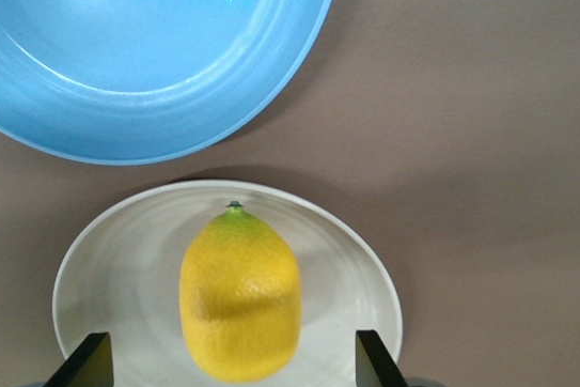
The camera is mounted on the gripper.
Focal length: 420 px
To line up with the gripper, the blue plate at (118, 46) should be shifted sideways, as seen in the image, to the right.
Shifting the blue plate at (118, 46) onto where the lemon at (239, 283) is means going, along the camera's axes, 5 centimetres right, 10 centimetres down and 0 centimetres back.
